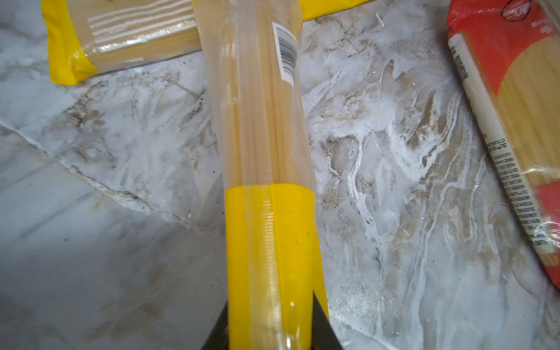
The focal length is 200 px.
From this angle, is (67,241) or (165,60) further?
(165,60)

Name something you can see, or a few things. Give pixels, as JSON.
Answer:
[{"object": "yellow bag", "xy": [263, 121]}]

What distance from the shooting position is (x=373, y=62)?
194 mm

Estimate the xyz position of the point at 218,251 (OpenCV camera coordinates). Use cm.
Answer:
(-4.2, 4.5, 14.2)

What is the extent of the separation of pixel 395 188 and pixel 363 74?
0.349ft

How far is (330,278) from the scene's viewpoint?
0.475ft

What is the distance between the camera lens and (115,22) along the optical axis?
14.7 cm

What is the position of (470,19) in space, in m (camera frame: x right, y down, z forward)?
(0.179, -0.142, 0.182)

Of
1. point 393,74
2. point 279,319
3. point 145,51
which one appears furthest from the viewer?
point 393,74

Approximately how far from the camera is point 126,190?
5.76 inches

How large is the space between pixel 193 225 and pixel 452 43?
0.927 ft

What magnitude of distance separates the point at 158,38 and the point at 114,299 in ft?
0.592

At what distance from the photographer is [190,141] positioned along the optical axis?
159 mm

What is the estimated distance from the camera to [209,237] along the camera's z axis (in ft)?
0.473

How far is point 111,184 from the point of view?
0.147 meters

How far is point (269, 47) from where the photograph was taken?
0.310 feet

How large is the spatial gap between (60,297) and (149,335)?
6.3 cm

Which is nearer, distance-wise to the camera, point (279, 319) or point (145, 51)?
point (279, 319)
